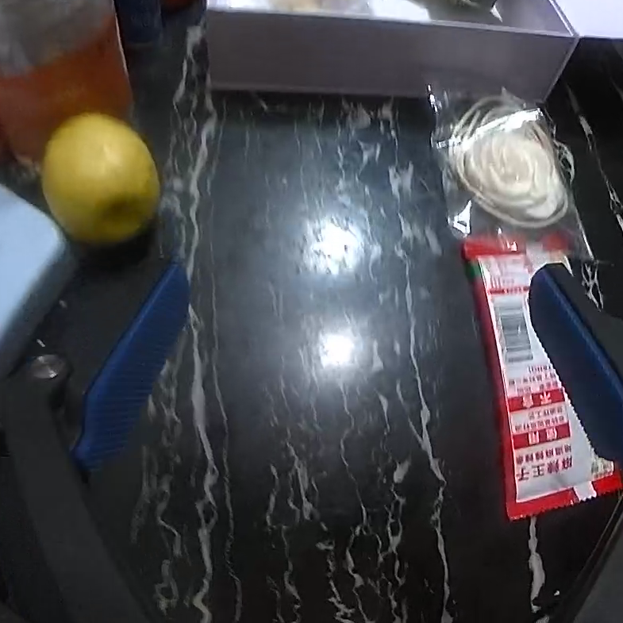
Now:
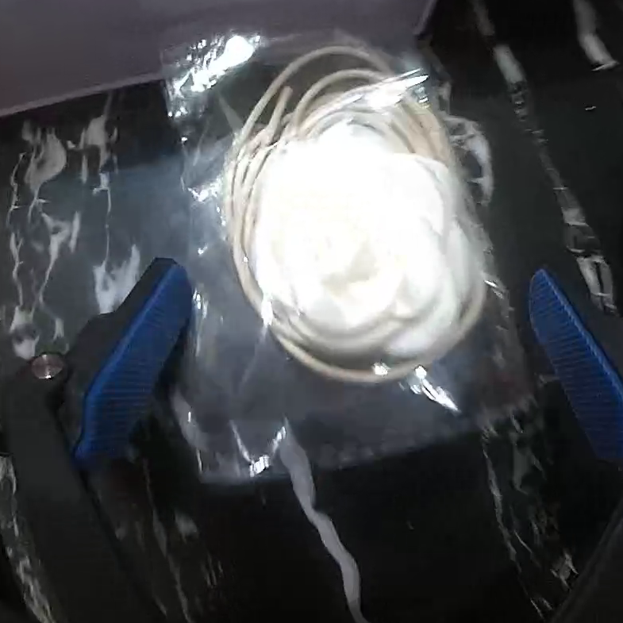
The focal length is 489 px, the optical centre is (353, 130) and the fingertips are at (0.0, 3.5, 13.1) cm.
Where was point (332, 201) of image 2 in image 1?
[506, 152]
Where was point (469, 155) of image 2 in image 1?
[564, 159]
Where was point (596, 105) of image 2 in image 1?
out of view
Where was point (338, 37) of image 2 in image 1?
[503, 93]
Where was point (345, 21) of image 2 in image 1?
[511, 87]
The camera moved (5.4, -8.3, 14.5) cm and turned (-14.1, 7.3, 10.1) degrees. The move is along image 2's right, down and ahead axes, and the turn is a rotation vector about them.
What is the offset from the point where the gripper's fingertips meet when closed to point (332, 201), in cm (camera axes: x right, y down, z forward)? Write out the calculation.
Match in image 1: (506, 152)
Lens distortion: small
Corrected for the turn = (506, 152) rotated by (14.1, -7.3, -10.1) degrees = (434, 10)
Shift in y = 10 - 201 = -191 px
Pixels from centre = 10 - 130 = -120 px
Depth = (focal length × move down - pixels from centre × move ahead) / shift = (489 × (-8.3) - (-120) × 14.5) / (-191) = (-4058.7 - (-1740)) / (-191) = -2318.7 / (-191) = 12.1 cm
Right of the camera = (x - centre x) × depth / focal length = (332 - 353) × 12.1 / 489 = -0.5 cm
Down from the camera = (y - centre y) × depth / focal length = (201 - 130) × 12.1 / 489 = 1.8 cm
Offset = (right, down, depth) - fingertips = (-0.5, 1.8, 12.1) - (0.0, 3.5, 13.1) = (-0.5, -1.7, -1.0) cm
Would the fingertips close on that exact spot? no
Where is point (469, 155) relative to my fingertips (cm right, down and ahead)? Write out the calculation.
Match in image 1: (564, 159)
Lens distortion: noticeable, but triangulation still works here
Corrected for the turn = (564, 159) rotated by (14.1, -7.3, -10.1) degrees = (489, 8)
Shift in y = 8 - 155 = -147 px
Pixels from centre = 8 - 130 = -122 px
Depth = (focal length × move down - pixels from centre × move ahead) / shift = (489 × (-8.3) - (-122) × 14.5) / (-147) = (-4058.7 - (-1769)) / (-147) = -2289.7 / (-147) = 15.6 cm
Right of the camera = (x - centre x) × depth / focal length = (469 - 353) × 15.6 / 489 = 3.7 cm
Down from the camera = (y - centre y) × depth / focal length = (155 - 130) × 15.6 / 489 = 0.8 cm
Offset = (right, down, depth) - fingertips = (3.7, 0.8, 15.6) - (0.0, 3.5, 13.1) = (3.7, -2.7, 2.5) cm
Would the fingertips close on that exact spot? no
